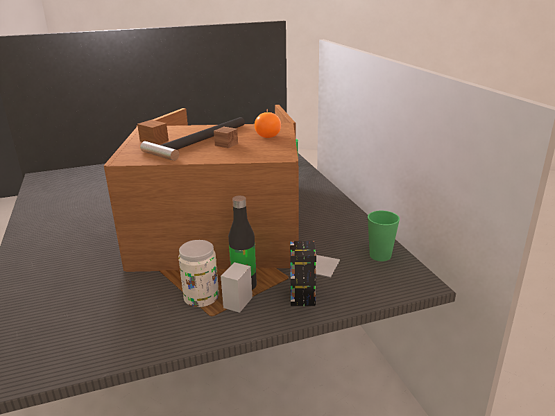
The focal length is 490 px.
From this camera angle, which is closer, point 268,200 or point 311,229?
point 268,200

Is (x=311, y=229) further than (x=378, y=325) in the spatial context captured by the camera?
No

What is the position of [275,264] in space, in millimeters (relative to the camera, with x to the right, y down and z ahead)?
(-6, 144, 1247)

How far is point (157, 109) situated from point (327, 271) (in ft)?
3.551

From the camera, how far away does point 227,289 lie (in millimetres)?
1075

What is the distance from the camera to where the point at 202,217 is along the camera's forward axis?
118.6 cm

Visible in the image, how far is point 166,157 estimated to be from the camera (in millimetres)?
1148

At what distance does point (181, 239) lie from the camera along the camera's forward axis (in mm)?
1213

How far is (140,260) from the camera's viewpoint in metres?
1.238

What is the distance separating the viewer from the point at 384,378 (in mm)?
1842

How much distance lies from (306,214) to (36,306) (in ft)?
2.580

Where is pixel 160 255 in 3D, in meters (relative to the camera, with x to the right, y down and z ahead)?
(-0.295, 0.120, 1.232)

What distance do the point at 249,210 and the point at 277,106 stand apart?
1.734 feet

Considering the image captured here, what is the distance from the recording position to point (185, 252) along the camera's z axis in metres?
1.064

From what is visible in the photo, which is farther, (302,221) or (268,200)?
(302,221)

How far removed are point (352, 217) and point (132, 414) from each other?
3.406 feet

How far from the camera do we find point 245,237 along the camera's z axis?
1.101 m
